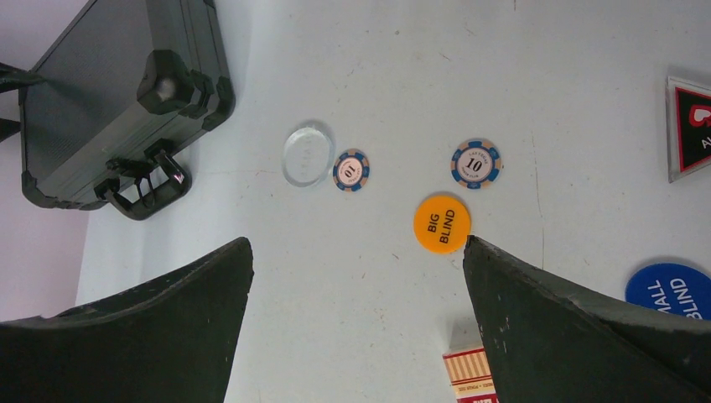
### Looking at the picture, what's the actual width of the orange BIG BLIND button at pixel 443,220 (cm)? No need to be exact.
5cm

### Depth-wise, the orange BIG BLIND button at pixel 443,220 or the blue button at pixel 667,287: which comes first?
the blue button

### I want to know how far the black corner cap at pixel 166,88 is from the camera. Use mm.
369mm

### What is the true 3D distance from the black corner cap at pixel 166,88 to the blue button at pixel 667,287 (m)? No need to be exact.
0.46m

